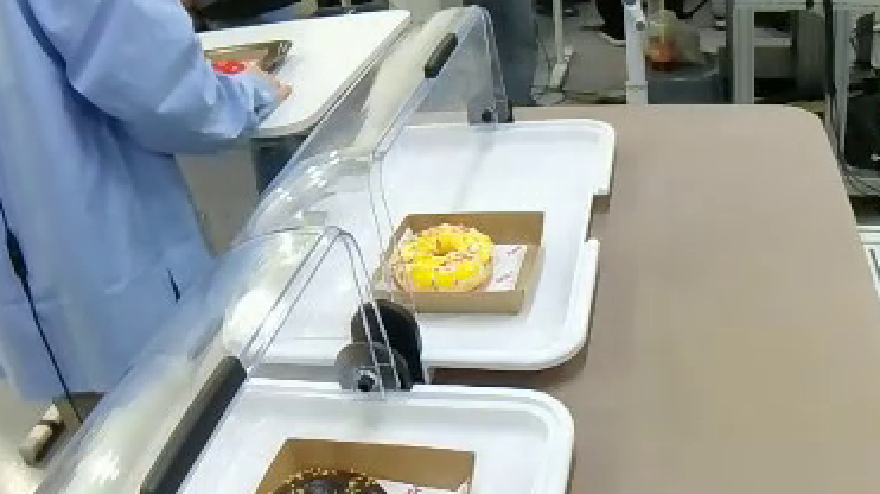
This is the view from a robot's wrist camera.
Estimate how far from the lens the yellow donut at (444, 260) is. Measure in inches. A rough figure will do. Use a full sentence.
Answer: The yellow donut at (444, 260) has a depth from the camera of 30 in.
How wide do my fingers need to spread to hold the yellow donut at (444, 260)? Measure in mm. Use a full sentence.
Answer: The yellow donut at (444, 260) is approximately 88 mm in width.
